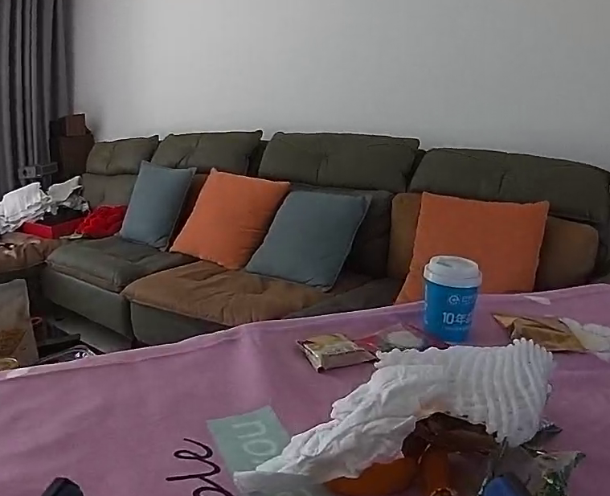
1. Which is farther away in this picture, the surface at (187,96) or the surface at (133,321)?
The surface at (187,96)
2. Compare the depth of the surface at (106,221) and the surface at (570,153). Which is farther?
The surface at (106,221)
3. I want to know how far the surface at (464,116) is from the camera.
1.79 meters
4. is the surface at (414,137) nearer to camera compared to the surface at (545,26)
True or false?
False
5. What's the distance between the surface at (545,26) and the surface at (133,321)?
1.87 meters
